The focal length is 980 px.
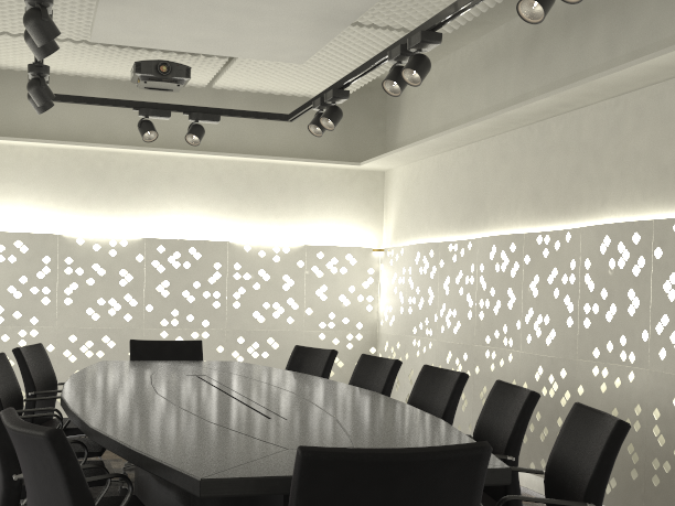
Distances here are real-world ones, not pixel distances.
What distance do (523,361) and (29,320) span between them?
3.54 metres

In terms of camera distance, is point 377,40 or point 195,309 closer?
point 377,40

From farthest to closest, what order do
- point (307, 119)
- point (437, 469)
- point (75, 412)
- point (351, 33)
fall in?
point (307, 119)
point (351, 33)
point (75, 412)
point (437, 469)

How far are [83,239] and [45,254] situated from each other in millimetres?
273

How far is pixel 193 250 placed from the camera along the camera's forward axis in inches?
289

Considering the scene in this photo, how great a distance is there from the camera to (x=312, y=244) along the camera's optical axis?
25.0 ft

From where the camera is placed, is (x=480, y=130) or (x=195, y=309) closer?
(x=480, y=130)

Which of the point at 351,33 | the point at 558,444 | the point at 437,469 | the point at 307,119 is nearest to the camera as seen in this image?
the point at 437,469

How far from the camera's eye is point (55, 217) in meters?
7.07

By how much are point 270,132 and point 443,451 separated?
5.79 m

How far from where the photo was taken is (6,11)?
5352 millimetres

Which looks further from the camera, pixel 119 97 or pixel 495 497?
pixel 119 97

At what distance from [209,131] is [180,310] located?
53.3 inches

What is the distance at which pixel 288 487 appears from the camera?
82.8 inches

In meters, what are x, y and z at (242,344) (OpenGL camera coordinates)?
(-0.71, -0.68, -7.27)

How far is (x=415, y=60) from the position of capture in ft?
12.7

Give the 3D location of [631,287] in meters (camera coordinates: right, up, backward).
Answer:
(1.31, -0.15, -4.33)

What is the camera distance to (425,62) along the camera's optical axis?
3.87 meters

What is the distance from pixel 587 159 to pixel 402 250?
8.62 feet

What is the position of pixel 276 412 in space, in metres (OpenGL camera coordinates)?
(-0.20, -0.53, -3.19)

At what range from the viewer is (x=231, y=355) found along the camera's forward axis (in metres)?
7.25

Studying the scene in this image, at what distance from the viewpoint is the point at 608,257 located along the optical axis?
4.50 metres

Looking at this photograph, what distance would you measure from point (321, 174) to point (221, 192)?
2.61ft
